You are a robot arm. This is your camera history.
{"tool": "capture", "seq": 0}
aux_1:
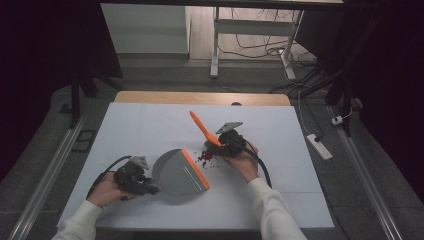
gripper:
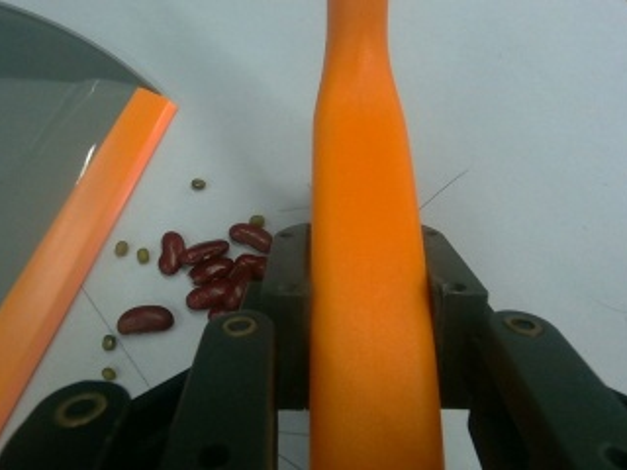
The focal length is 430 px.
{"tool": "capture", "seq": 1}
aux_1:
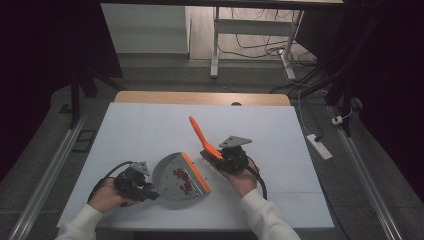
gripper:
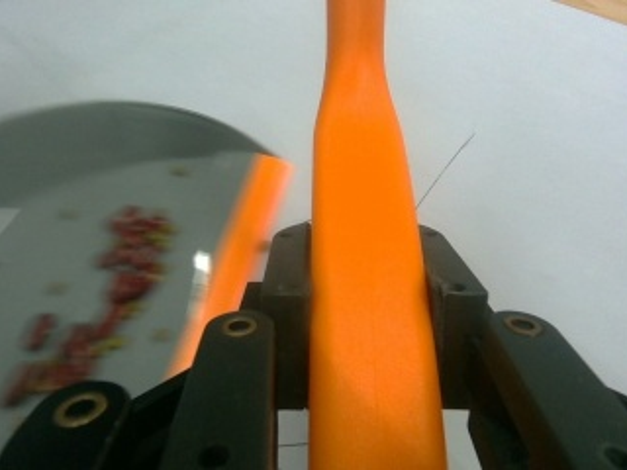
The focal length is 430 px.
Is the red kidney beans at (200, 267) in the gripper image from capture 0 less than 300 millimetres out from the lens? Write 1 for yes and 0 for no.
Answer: 1
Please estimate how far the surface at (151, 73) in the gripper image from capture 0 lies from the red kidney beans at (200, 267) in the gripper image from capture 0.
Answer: 97 millimetres
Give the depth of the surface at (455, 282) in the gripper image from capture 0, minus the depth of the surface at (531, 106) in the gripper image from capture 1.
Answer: -162 millimetres
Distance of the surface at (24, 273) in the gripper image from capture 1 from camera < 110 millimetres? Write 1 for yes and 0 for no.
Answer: 0
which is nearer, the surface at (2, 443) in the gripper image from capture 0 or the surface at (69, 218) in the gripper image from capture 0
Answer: the surface at (2, 443) in the gripper image from capture 0
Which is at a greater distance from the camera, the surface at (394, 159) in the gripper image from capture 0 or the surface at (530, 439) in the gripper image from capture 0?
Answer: the surface at (394, 159) in the gripper image from capture 0
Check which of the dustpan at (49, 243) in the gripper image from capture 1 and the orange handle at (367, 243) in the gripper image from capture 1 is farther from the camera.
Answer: the dustpan
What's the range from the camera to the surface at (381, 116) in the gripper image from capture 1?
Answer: 114 millimetres
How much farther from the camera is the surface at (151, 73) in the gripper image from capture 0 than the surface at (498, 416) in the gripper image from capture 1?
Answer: 121 millimetres
